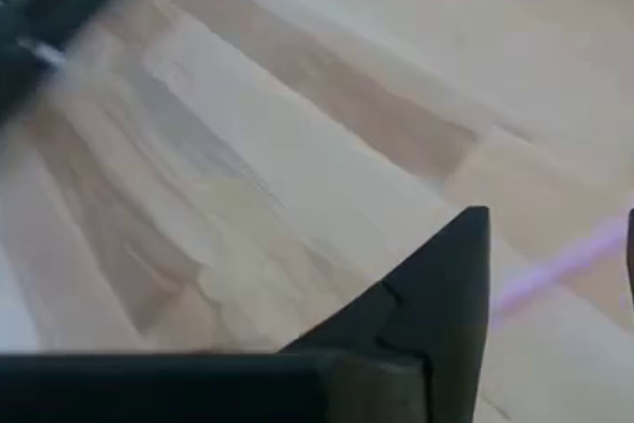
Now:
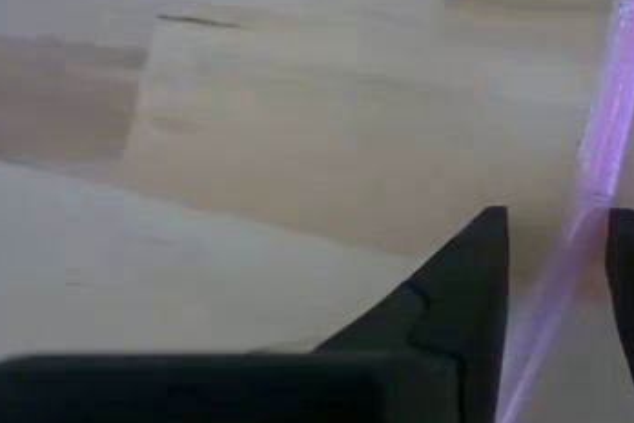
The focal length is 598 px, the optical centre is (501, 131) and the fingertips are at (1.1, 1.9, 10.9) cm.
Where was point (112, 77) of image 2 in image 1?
[462, 143]
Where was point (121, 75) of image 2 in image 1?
[462, 142]
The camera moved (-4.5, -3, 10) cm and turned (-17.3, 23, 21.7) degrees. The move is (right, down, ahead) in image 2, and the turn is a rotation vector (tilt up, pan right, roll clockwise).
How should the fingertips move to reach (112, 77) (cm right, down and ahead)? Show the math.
In image 1: (462, 143)
Lens distortion: small
Corrected for the turn = (462, 143) rotated by (17.3, -23, -21.7) degrees = (169, 17)
Parallax in y = 17 − 77 = -60 px
Pixels from centre = 17 − 131 = -114 px
Depth = (focal length × move down − pixels from centre × move ahead) / parallax = (598 × (-3) − (-114) × 10) / (-60) = (-1794 − (-1140)) / (-60) = -654 / (-60) = 10.9 cm
Right of the camera = (x − centre x) × depth / focal length = (112 − 501) × 10.9 / 598 = -7.1 cm
Down from the camera = (y − centre y) × depth / focal length = (77 − 131) × 10.9 / 598 = -1.0 cm
Offset = (right, down, depth) − fingertips = (-7.1, -1.0, 10.9) − (1.1, 1.9, 10.9) = (-8.2, -2.9, 0.0) cm
Between the fingers? no
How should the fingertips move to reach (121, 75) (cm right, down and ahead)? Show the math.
In image 1: (462, 142)
Lens distortion: small
Corrected for the turn = (462, 142) rotated by (17.3, -23, -21.7) degrees = (168, 16)
Parallax in y = 16 − 75 = -59 px
Pixels from centre = 16 − 131 = -115 px
Depth = (focal length × move down − pixels from centre × move ahead) / parallax = (598 × (-3) − (-115) × 10) / (-59) = (-1794 − (-1150)) / (-59) = -644 / (-59) = 10.9 cm
Right of the camera = (x − centre x) × depth / focal length = (121 − 501) × 10.9 / 598 = -6.9 cm
Down from the camera = (y − centre y) × depth / focal length = (75 − 131) × 10.9 / 598 = -1.0 cm
Offset = (right, down, depth) − fingertips = (-6.9, -1.0, 10.9) − (1.1, 1.9, 10.9) = (-8.0, -2.9, 0.0) cm
Between the fingers? no
